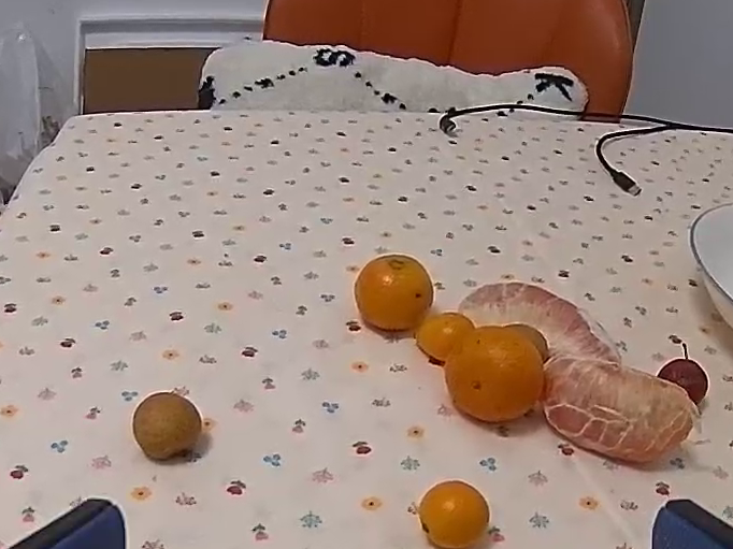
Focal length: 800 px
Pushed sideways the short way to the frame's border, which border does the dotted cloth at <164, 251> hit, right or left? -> Left
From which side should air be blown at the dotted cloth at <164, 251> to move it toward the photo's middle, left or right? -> Left
